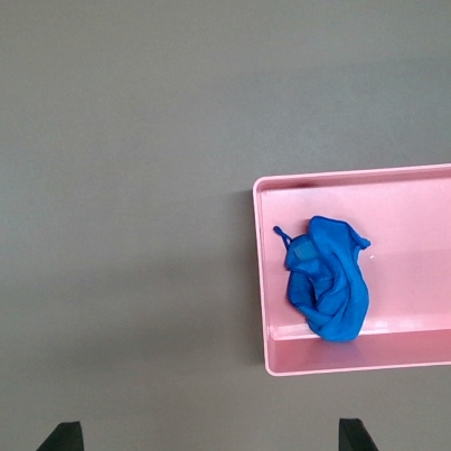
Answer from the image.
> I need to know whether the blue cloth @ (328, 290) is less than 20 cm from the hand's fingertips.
no
